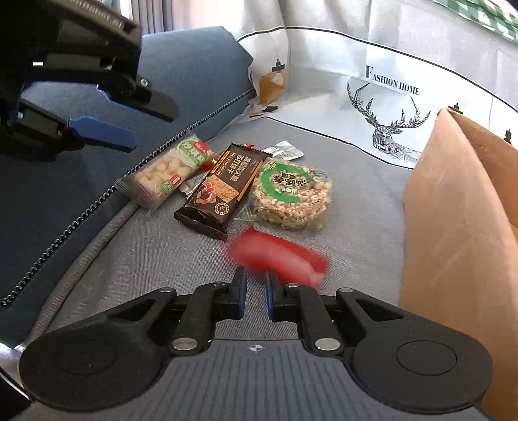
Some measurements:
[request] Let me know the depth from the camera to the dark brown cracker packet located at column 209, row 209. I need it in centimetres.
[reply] 21.6 cm
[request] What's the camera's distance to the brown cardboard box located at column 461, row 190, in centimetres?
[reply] 12.6 cm
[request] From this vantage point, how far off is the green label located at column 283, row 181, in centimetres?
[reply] 23.8 cm
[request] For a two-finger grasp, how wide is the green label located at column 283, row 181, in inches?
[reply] 1.7 in
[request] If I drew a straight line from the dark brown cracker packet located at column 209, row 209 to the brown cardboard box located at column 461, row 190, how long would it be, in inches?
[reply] 8.2 in
